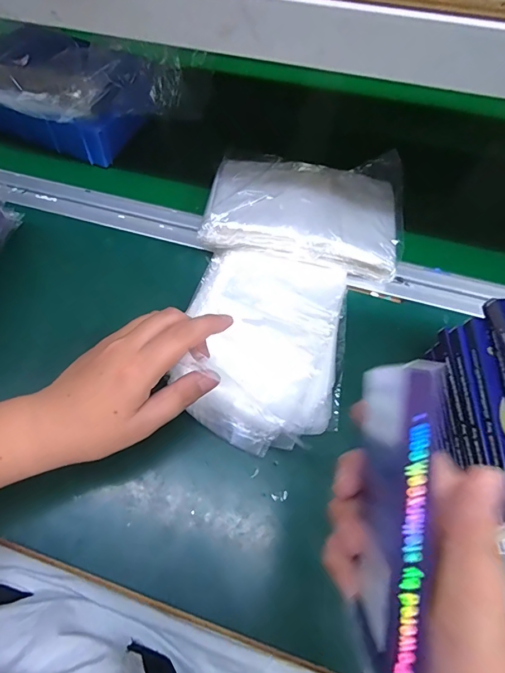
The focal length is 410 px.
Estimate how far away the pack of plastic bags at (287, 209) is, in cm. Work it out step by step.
Edge pixels: (207, 201), (401, 218)
Actual size ≈ 20.0 cm
Apparent size = √((401 − 207)² + (218 − 201)²) = 195 px
Distance from the camera = focal length × actual size ÷ apparent size = 410 × 20.0 ÷ 195 = 42.1 cm
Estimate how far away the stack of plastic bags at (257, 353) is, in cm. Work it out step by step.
Edge pixels: (258, 251), (259, 456)
Actual size ≈ 17.9 cm
Apparent size = √((259 − 258)² + (456 − 251)²) = 205 px
Distance from the camera = focal length × actual size ÷ apparent size = 410 × 17.9 ÷ 205 = 35.8 cm
